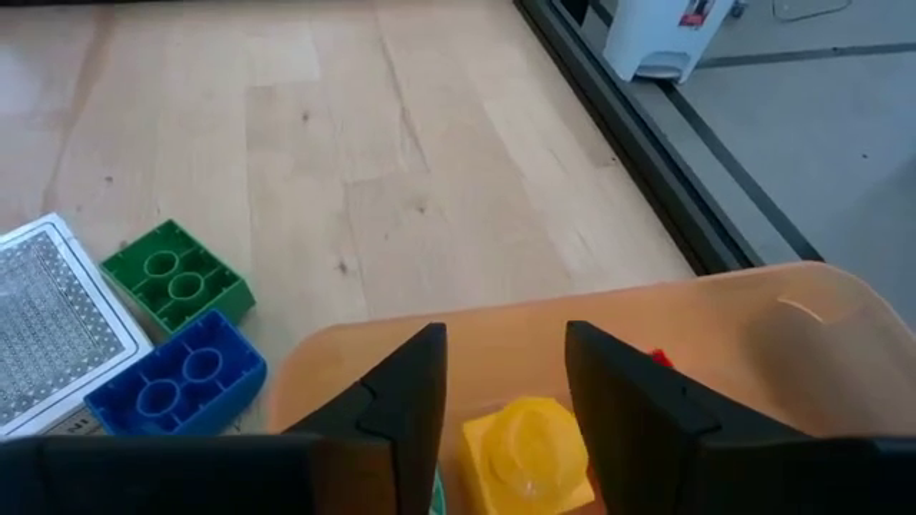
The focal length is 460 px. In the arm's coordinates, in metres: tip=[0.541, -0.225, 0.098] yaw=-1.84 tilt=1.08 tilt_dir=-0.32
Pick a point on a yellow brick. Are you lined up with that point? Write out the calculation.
Yellow brick: at (527, 451)
Spot straight below the gripper: (484, 405)
Offset right in the picture ≈ 0.010 m
Offset up in the picture ≈ -0.017 m
Picture right, in the arm's axes = (cos(yaw), sin(yaw)) = (cos(-1.84), sin(-1.84)) = (-0.266, -0.964)
Picture up, in the arm's axes = (-sin(yaw), cos(yaw)) = (0.964, -0.266)
Move = offset right × picture right + offset up × picture up = 0.010 × (-0.266, -0.964) + (-0.017) × (0.964, -0.266) = (-0.019, -0.005) m
Goal = tip + move = (0.541, -0.225) + (-0.019, -0.005) = (0.522, -0.230) m
Length of the move = √((-0.019)² + (-0.005)²) = 0.01965 m
Lined up (within 0.02 m)? 0.01965 < 0.02, so yes
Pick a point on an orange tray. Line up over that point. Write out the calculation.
Orange tray: at (744, 308)
Spot straight below the gripper: (484, 405)
Offset right in the picture ≈ 0.095 m
Offset up in the picture ≈ 0.038 m
Picture right, in the arm's axes = (cos(yaw), sin(yaw)) = (cos(-1.84), sin(-1.84)) = (-0.266, -0.964)
Picture up, in the arm's axes = (-sin(yaw), cos(yaw)) = (0.964, -0.266)
Move = offset right × picture right + offset up × picture up = 0.095 × (-0.266, -0.964) + 0.038 × (0.964, -0.266) = (0.011, -0.102) m
Goal = tip + move = (0.541, -0.225) + (0.011, -0.102) = (0.552, -0.327) m
Length of the move = √(0.011² + (-0.102)²) = 0.103 m
Lined up to begin with (within 0.02 m)? 0.103 ≥ 0.02, so no
